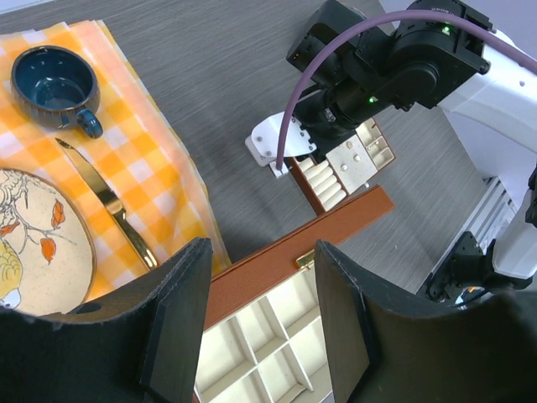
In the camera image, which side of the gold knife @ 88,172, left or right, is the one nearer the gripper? right
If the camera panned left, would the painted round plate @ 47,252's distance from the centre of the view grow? no
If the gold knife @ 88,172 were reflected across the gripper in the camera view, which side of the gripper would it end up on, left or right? right
